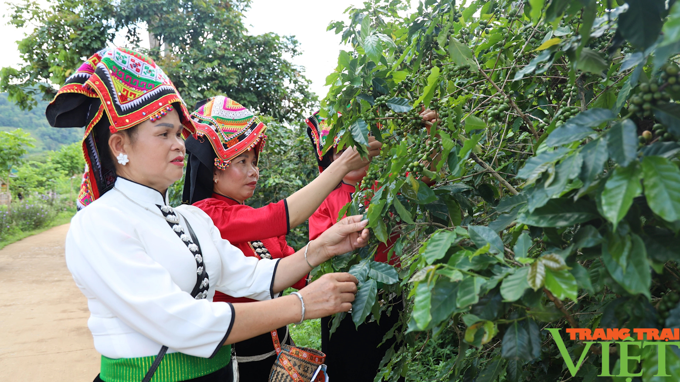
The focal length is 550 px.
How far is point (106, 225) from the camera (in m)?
1.359
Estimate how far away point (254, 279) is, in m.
1.760
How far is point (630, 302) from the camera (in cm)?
91.3
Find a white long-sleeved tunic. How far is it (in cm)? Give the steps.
Position in the image: (156, 275)
Endpoints: (68, 232), (233, 314)
Apparent size = sqrt((233 - 68)^2 + (314 - 232)^2) = 184 px
Physical size ≈ 46.0 cm
Depth = focal length * physical size / apparent size = 550 * 46.0 / 184 = 137.5 cm
